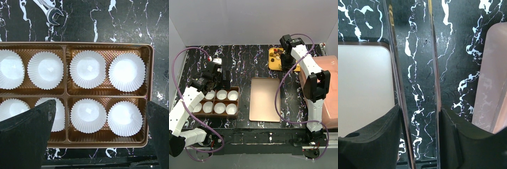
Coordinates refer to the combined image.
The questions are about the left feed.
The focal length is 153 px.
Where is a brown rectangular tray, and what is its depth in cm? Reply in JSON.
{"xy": [66, 70], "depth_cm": 28.9}
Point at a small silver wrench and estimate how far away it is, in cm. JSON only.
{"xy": [52, 12], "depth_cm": 30.4}
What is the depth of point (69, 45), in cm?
27.4
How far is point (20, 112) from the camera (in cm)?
31.1
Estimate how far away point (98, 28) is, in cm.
31.2
